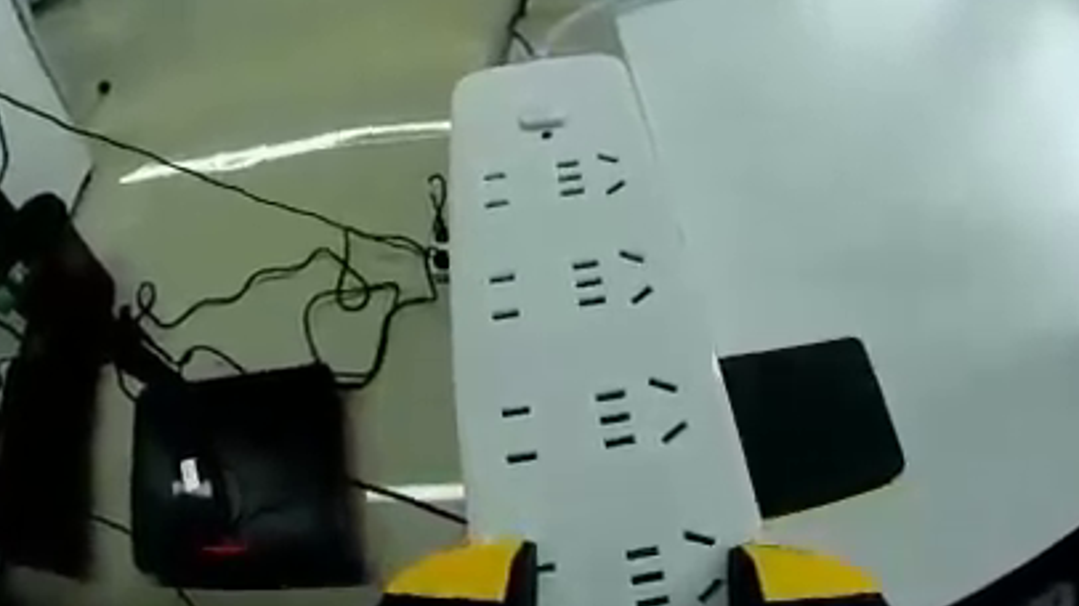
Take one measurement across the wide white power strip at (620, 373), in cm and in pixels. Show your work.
Actual size ≈ 7.2 cm
Opposite edges: (457, 417), (711, 349)
Apparent size = √((711 − 457)² + (417 − 349)²) = 263 px
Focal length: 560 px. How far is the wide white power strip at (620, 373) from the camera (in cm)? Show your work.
Depth = focal length × actual size / apparent size = 560 × 7.2 / 263 = 15.3 cm
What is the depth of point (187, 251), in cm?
98.3
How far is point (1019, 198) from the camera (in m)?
0.240
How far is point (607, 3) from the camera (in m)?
0.275
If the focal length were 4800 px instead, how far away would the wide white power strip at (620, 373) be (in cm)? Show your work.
Depth = focal length × actual size / apparent size = 4800 × 7.2 / 263 = 131.4 cm
